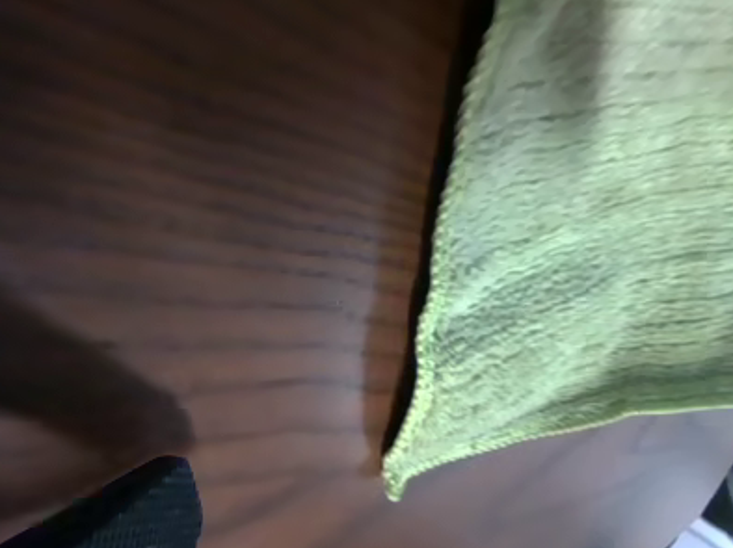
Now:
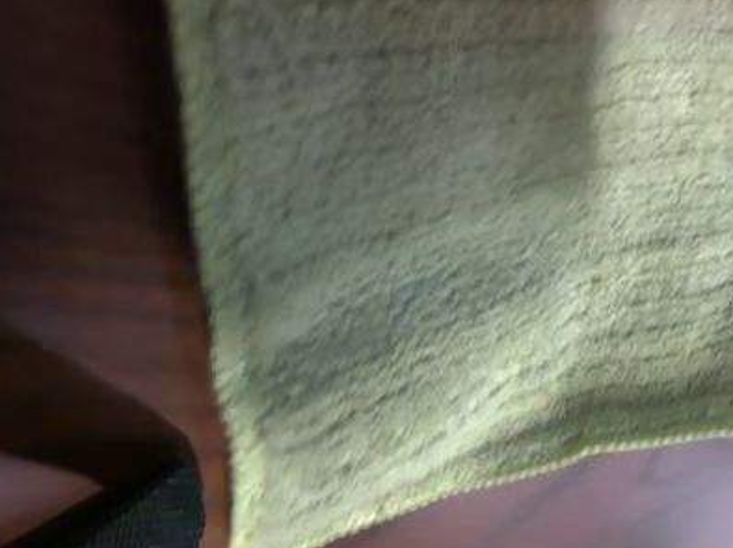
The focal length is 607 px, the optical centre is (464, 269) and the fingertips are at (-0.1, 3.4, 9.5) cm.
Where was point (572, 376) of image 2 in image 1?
[617, 354]
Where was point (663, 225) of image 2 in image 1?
[696, 241]
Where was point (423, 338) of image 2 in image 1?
[533, 317]
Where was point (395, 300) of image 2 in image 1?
[518, 287]
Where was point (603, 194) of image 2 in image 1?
[658, 215]
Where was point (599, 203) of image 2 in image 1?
[654, 222]
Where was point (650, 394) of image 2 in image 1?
[674, 372]
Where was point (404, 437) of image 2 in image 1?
[513, 389]
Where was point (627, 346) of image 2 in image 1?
[660, 334]
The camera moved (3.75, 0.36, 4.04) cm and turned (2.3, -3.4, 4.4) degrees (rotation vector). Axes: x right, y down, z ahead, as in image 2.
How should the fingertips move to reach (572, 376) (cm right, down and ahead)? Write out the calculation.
In image 1: (617, 354)
Lens distortion: small
With the camera's turn undone = (617, 354) rotated by (-2.3, 3.4, -4.4) degrees = (664, 367)
Disparity in x = 664 - 572 = 92 px
Pixels from centre = 664 - 464 = 200 px
Depth = (focal length * move right - pixels from centre * move ahead) / disparity = (607 * 3.75 - 200 * 4.04) / 92 = (2276.25 - 808) / 92 = 1468.25 / 92 = 16.0 cm
Right of the camera = (x - centre x) * depth / focal length = (572 - 464) * 16.0 / 607 = 2.8 cm
Down from the camera = (y - centre y) * depth / focal length = (376 - 269) * 16.0 / 607 = 2.8 cm
From the fingertips = (right, down, depth) - fingertips = (2.8, 2.8, 16.0) - (-0.1, 3.4, 9.5) = (2.9, -0.6, 6.5) cm
Is that point where the fingertips would close? no
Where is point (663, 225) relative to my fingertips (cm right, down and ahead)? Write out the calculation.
In image 1: (696, 241)
Lens distortion: small
With the camera's turn undone = (696, 241) rotated by (-2.3, 3.4, -4.4) degrees = (736, 245)
Disparity in x = 736 - 663 = 73 px
Pixels from centre = 736 - 464 = 272 px
Depth = (focal length * move right - pixels from centre * move ahead) / disparity = (607 * 3.75 - 272 * 4.04) / 73 = (2276.25 - 1098.88) / 73 = 1177.37 / 73 = 16.1 cm
Right of the camera = (x - centre x) * depth / focal length = (663 - 464) * 16.1 / 607 = 5.3 cm
Down from the camera = (y - centre y) * depth / focal length = (225 - 269) * 16.1 / 607 = -1.2 cm
From the fingertips = (right, down, depth) - fingertips = (5.3, -1.2, 16.1) - (-0.1, 3.4, 9.5) = (5.4, -4.6, 6.6) cm
Is that point where the fingertips would close? no
